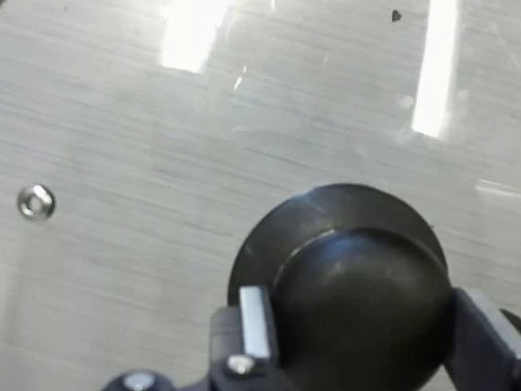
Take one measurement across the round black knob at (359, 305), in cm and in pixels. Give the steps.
Actual size ≈ 5.7 cm
Endpoints: (282, 203), (421, 387)
Apparent size = √((421 - 282)² + (387 - 203)²) = 231 px
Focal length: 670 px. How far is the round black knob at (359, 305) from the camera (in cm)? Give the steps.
Distance = focal length · actual size / apparent size = 670 · 5.7 / 231 = 16.5 cm
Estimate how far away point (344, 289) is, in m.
0.154
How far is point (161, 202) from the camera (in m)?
0.271
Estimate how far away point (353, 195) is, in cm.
16.9
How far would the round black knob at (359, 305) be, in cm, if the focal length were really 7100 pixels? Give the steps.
Distance = focal length · actual size / apparent size = 7100 · 5.7 / 231 = 175.2 cm
